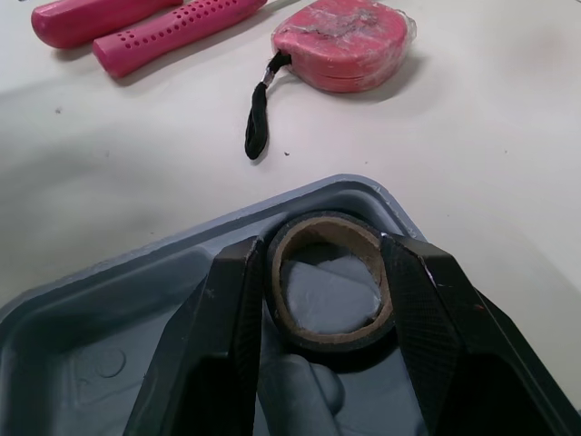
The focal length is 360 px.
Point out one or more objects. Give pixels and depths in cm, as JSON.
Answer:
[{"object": "open tool case", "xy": [110, 310], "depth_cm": 10.4}, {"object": "tape roll", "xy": [329, 341], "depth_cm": 9.2}]

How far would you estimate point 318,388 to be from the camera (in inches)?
3.41

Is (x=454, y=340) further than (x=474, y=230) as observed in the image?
No

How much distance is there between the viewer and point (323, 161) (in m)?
0.142

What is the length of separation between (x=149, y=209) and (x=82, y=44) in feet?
0.438

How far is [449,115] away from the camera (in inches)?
5.95

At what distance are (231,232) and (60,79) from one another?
0.153m

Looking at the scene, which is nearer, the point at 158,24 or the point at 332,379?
the point at 332,379

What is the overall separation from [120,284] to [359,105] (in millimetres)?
120

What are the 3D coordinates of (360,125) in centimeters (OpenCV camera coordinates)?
(2.9, -3.9, 15.2)

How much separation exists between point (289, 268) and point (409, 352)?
40mm

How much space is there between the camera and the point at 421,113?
154mm

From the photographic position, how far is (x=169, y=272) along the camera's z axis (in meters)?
0.106

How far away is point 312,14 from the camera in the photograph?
17.2 centimetres

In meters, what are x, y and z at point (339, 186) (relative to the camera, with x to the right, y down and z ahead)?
(0.015, -0.010, 0.113)

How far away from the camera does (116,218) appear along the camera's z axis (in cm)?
13.4

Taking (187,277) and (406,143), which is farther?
(406,143)

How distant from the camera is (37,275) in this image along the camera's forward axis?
0.403 ft
